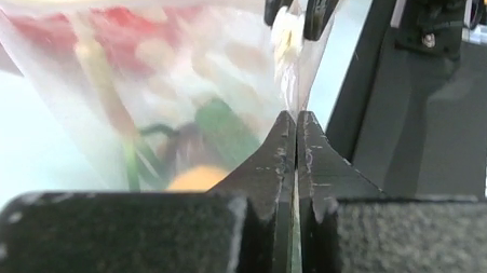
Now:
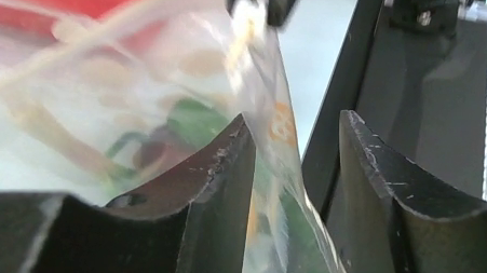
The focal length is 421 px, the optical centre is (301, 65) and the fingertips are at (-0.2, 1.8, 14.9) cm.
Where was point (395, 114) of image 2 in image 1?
[400, 133]
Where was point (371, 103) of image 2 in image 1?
[377, 121]
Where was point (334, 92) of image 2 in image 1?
[341, 109]
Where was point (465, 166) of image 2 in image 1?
[467, 185]
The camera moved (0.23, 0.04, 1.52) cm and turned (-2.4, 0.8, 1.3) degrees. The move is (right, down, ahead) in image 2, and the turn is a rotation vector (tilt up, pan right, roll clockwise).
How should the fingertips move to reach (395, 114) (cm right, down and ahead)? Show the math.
Match in image 1: (400, 133)
Lens distortion: small
Corrected for the turn = (400, 133) rotated by (2.4, -0.8, -1.3) degrees = (395, 113)
Disparity in y = 113 - 114 = -1 px, too small to triangulate
Estimated depth ≈ 38.9 cm
Right of the camera = (x - centre x) · depth / focal length = (395 - 301) · 38.9 / 421 = 8.7 cm
Down from the camera = (y - centre y) · depth / focal length = (114 - 65) · 38.9 / 421 = 4.5 cm
Offset = (right, down, depth) - fingertips = (8.7, 4.5, 38.9) - (-0.2, 1.8, 14.9) = (8.9, 2.7, 24.0) cm
Between the fingers? no
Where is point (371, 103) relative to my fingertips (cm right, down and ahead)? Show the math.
Match in image 1: (377, 121)
Lens distortion: small
Corrected for the turn = (377, 121) rotated by (2.4, -0.8, -1.3) degrees = (372, 101)
Disparity in y = 101 - 103 = -2 px, too small to triangulate
Estimated depth ≈ 39.7 cm
Right of the camera = (x - centre x) · depth / focal length = (371 - 301) · 39.7 / 421 = 6.6 cm
Down from the camera = (y - centre y) · depth / focal length = (103 - 65) · 39.7 / 421 = 3.6 cm
Offset = (right, down, depth) - fingertips = (6.6, 3.6, 39.7) - (-0.2, 1.8, 14.9) = (6.8, 1.8, 24.8) cm
Between the fingers? no
